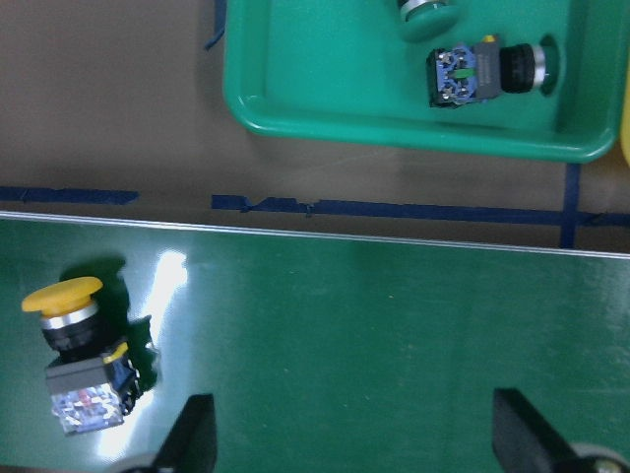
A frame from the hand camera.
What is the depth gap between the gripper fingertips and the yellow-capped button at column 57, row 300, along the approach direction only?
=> 7.9cm
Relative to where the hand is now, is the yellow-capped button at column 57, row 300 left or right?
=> left
